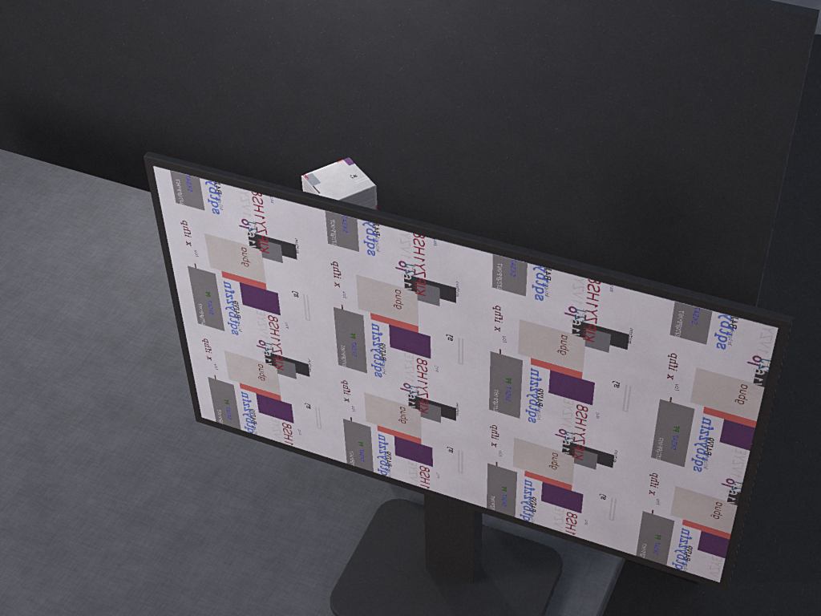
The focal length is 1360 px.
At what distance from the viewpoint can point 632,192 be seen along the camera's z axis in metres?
2.04

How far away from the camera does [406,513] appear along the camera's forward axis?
153.7 centimetres

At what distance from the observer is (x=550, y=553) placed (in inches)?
58.80

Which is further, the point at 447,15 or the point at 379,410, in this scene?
the point at 447,15

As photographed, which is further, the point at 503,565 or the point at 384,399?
the point at 503,565

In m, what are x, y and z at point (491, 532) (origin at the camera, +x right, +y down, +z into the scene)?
(0.090, 0.249, 1.516)

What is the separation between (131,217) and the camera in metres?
1.94

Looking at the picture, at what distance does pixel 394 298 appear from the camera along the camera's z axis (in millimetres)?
1202

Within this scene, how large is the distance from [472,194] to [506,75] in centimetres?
24.5

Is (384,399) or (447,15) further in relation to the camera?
(447,15)

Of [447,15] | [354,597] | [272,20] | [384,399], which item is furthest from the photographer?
[272,20]

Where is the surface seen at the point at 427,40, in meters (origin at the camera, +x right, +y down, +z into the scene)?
(0.026, -0.397, 2.020)

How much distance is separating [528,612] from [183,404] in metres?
0.51

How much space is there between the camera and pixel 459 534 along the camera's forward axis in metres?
1.42

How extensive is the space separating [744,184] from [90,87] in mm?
1156

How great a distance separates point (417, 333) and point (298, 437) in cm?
24.3

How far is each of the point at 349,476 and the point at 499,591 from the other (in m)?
0.24

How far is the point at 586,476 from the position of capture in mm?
1257

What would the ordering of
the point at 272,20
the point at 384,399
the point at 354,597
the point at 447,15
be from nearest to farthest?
the point at 384,399
the point at 354,597
the point at 447,15
the point at 272,20

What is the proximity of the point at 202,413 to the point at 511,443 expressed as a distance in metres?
0.36

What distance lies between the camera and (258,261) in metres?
1.24

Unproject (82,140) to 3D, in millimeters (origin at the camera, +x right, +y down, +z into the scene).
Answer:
(-603, -308, 2506)

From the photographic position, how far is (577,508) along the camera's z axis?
4.244 feet
